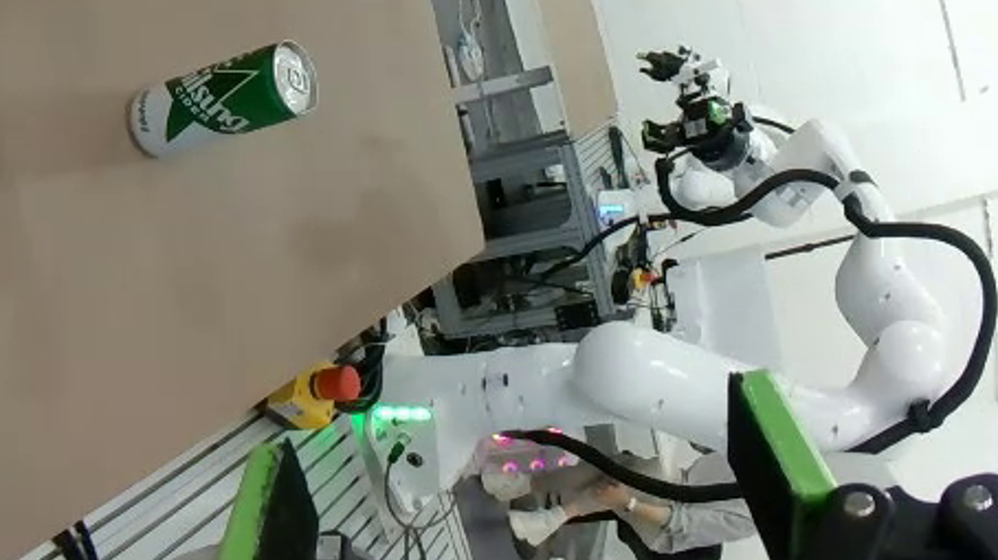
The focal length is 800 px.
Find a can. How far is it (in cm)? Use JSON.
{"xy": [264, 86], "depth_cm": 49.1}
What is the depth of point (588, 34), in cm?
318.8
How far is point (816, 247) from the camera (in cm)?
404.0
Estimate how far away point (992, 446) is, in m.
3.202
